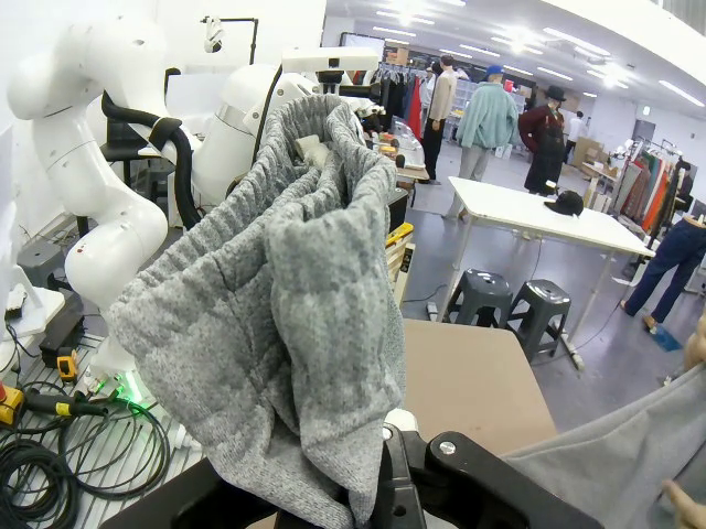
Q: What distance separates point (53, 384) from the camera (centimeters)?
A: About 69.9 centimeters
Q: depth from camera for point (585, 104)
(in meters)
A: About 5.117 meters
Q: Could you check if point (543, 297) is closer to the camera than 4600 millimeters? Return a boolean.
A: True
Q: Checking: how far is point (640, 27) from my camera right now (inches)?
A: About 110.0 inches
